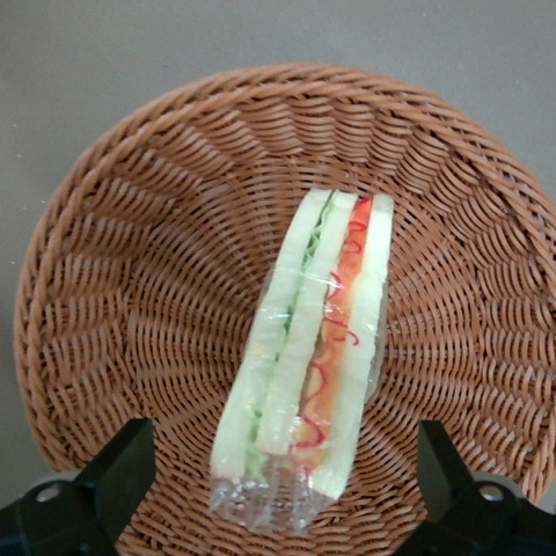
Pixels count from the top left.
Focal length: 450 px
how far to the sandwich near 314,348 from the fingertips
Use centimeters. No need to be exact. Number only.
3
